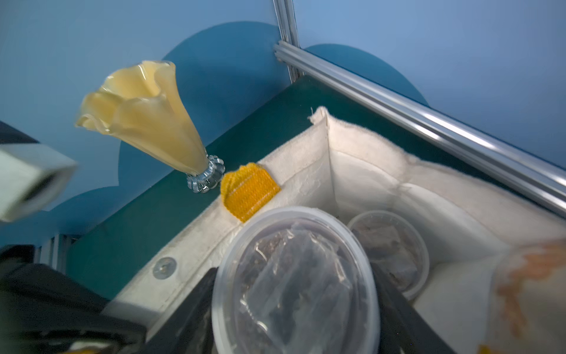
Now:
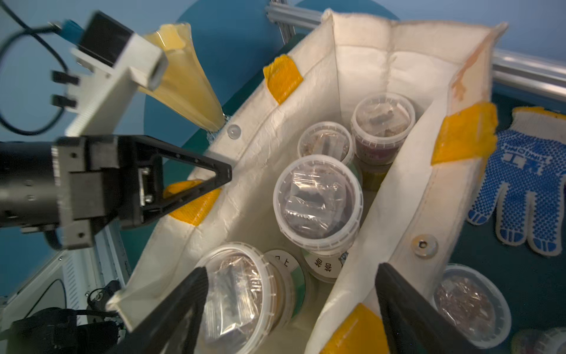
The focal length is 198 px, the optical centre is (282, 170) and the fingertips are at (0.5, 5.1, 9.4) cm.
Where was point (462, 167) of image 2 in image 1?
out of view
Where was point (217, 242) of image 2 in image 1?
out of view
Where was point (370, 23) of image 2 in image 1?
[377, 144]
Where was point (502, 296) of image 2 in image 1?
out of view
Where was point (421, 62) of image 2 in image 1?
[448, 209]
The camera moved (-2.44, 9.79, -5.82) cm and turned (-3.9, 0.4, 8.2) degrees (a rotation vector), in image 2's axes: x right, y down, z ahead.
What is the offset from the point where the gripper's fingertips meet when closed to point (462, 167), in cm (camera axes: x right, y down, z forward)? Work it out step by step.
Match in image 1: out of view, so can't triangulate
Depth: about 13.5 cm
Right of the camera = (x - centre x) * depth / focal length = (462 - 282) * 13.5 / 198 = 12.3 cm
Down from the camera = (y - centre y) * depth / focal length = (167 - 170) * 13.5 / 198 = -0.2 cm
From the fingertips = (right, down, depth) - fingertips = (12.3, -0.2, 13.5) - (0.5, 5.1, 9.4) = (11.8, -5.3, 4.1) cm
Between the fingers? no
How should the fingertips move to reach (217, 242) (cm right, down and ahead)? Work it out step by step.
Match in image 1: out of view, so can't triangulate
Depth: about 20.1 cm
Right of the camera: about -6.6 cm
Down from the camera: about 6.8 cm
From the fingertips = (right, down, depth) - fingertips = (-6.6, 6.8, 20.1) - (0.5, 5.1, 9.4) = (-7.1, 1.7, 10.7) cm
Between the fingers? no
